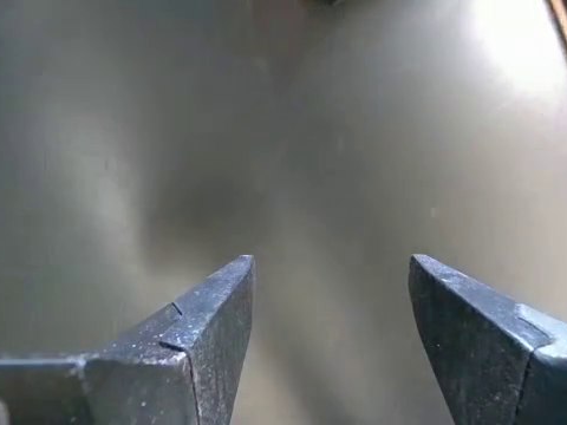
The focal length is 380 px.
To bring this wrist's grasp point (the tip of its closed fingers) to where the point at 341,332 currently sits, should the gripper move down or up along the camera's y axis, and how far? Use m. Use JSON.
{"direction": "down", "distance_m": 0.073}

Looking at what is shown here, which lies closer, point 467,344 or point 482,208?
point 467,344

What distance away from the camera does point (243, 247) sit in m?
0.275

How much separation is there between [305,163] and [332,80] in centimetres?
6.5

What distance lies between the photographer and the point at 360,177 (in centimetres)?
29.0

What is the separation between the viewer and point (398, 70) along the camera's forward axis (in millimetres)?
293

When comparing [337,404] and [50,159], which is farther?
[337,404]

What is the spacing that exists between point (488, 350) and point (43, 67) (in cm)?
28.1

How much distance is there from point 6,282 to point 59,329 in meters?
0.043

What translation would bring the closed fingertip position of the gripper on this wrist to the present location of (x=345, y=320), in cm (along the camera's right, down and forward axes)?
(3.1, 6.4, 18.4)

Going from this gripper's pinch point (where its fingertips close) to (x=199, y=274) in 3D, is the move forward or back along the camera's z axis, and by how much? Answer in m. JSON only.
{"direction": "forward", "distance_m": 0.161}

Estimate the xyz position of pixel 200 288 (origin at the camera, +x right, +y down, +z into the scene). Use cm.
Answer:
(-1.8, 1.6, 8.4)

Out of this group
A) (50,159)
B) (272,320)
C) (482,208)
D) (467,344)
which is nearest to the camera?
(467,344)

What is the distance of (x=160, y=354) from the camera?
5.8cm

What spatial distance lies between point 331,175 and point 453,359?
21.3cm

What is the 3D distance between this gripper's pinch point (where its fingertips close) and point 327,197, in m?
0.181

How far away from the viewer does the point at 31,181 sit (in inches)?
9.69

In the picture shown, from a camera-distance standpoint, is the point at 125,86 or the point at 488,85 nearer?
the point at 125,86

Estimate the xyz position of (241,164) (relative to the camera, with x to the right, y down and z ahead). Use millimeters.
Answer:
(-29, -34, 272)

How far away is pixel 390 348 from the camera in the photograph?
300 mm

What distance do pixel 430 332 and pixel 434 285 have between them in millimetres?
13

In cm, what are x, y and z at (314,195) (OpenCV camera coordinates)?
(2.3, -1.3, 28.4)

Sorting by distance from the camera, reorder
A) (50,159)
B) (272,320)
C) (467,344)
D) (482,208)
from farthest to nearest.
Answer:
(482,208) → (272,320) → (50,159) → (467,344)

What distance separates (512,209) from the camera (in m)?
0.319

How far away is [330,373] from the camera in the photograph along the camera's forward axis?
0.291m

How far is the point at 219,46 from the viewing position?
0.265 m

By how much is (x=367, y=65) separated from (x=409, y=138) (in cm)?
6.4
